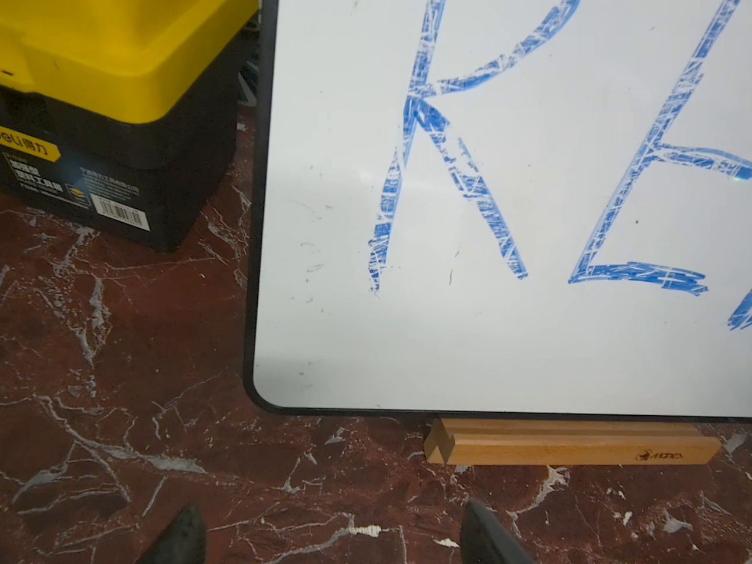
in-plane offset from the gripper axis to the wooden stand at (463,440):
7.6 cm to the right, then 8.6 cm down
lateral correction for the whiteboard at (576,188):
right
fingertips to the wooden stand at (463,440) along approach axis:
10.5 cm
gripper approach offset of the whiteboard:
12.0 cm
